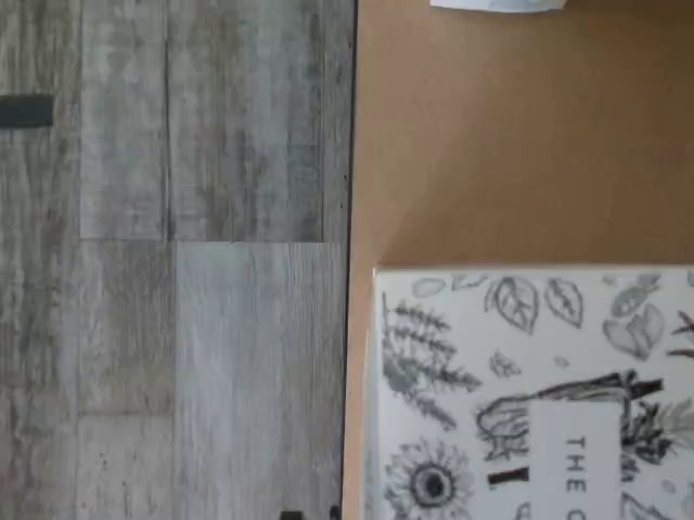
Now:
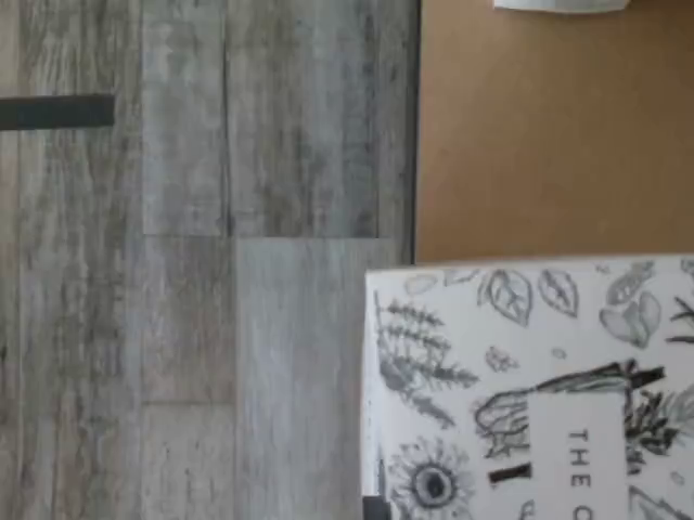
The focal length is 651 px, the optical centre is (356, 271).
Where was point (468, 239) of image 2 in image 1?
[403, 243]
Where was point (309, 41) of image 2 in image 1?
[253, 41]
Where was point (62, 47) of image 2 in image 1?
[1, 46]
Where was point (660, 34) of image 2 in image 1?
[600, 32]
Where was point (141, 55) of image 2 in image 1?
[81, 54]
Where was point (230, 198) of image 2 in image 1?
[171, 201]
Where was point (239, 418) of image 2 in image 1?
[178, 429]
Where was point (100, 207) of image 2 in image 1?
[36, 209]
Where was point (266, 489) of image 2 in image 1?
[206, 502]
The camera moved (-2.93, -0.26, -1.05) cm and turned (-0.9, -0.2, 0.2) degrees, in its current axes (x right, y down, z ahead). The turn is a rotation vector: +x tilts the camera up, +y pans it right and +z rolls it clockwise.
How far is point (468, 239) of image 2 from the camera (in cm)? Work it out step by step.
Match in image 1: (403, 243)
Lens distortion: small
Corrected for the turn = (403, 243) rotated by (0.9, 0.2, -0.2) degrees = (405, 233)
Disparity in x = 405 - 468 = -63 px
Pixels from centre = 405 - 356 = 49 px
Depth = (focal length * move right - pixels from centre * move ahead) / disparity = (651 * (-2.93) - 49 * (-1.05)) / (-63) = (-1907.43 - (-51.45)) / (-63) = -1855.98 / (-63) = 29.5 cm
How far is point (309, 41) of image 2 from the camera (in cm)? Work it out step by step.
Match in image 1: (253, 41)
Lens distortion: small
Corrected for the turn = (253, 41) rotated by (0.9, 0.2, -0.2) degrees = (254, 30)
Disparity in x = 254 - 309 = -55 px
Pixels from centre = 254 - 356 = -102 px
Depth = (focal length * move right - pixels from centre * move ahead) / disparity = (651 * (-2.93) - (-102) * (-1.05)) / (-55) = (-1907.43 - 107.1) / (-55) = -2014.53 / (-55) = 36.6 cm
